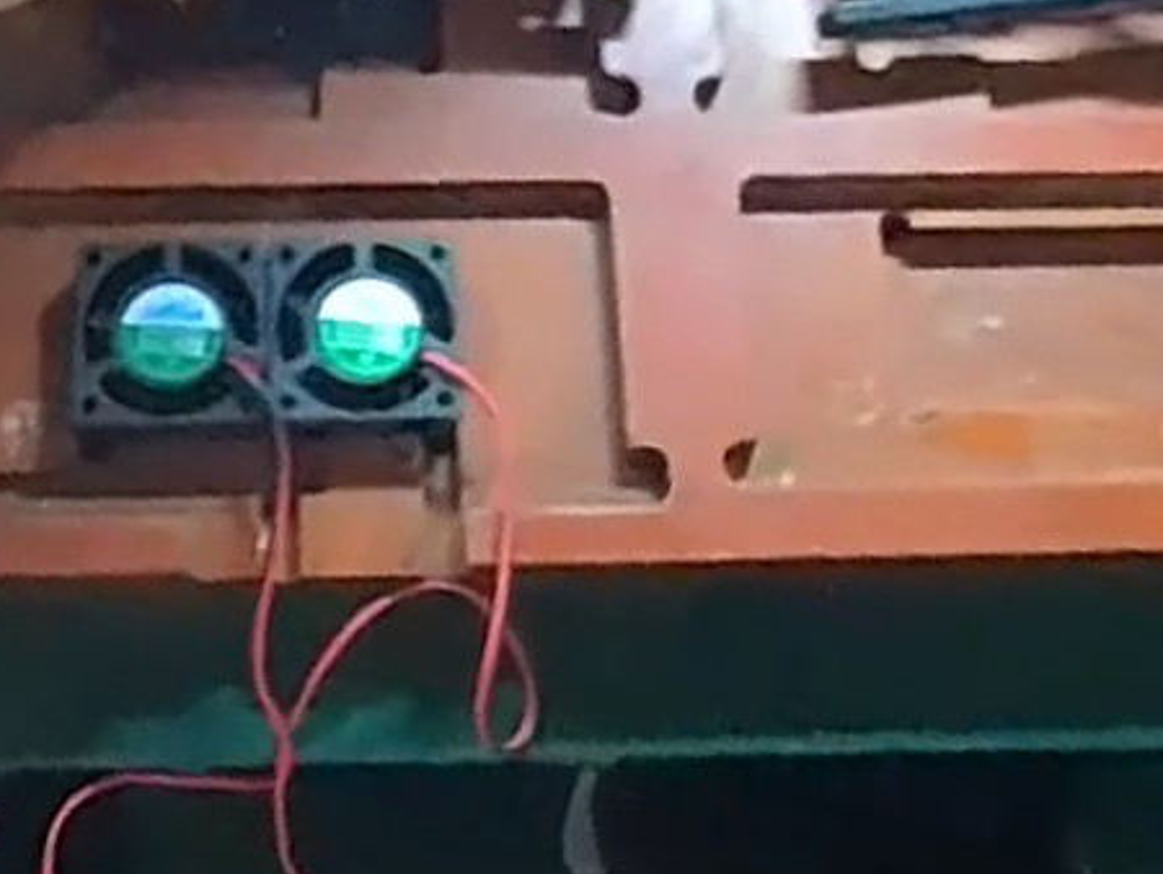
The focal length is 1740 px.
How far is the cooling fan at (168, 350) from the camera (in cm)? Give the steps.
Edge pixels: (71, 343), (264, 343)
Actual size ≈ 4.0 cm
Size in pixels = 264 − 71 = 193 px
Depth = focal length × actual size / size in pixels = 1740 × 4.0 / 193 = 36.1 cm
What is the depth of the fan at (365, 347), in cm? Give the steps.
Edge pixels: (357, 245), (359, 425)
Actual size ≈ 3.8 cm
Size in pixels = √((359 − 357)² + (425 − 245)²) = 180 px
Depth = focal length × actual size / size in pixels = 1740 × 3.8 / 180 = 36.7 cm
